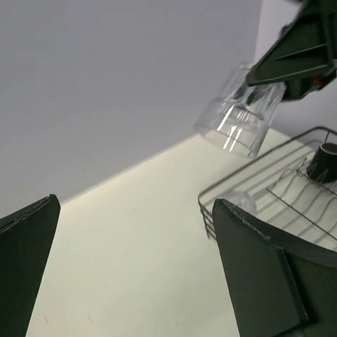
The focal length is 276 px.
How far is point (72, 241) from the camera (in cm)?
64.6
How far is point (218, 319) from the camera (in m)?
0.486
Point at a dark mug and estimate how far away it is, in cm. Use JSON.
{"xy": [328, 161], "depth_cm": 62.4}
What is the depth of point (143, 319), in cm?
50.0
